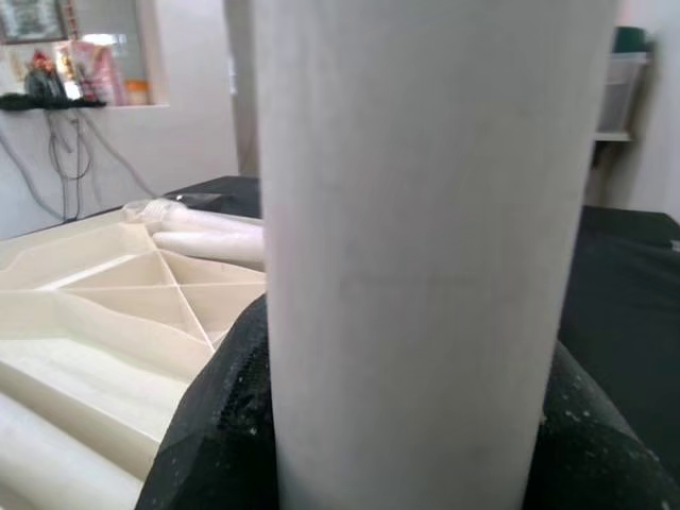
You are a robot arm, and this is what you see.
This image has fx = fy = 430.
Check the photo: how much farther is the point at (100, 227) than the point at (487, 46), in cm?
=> Roughly 27.7cm farther from the camera.
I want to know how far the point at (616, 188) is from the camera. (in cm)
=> It's 91.2cm away.
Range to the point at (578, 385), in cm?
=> It's about 6.4cm away.
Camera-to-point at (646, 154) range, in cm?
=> It's about 81.9cm away.
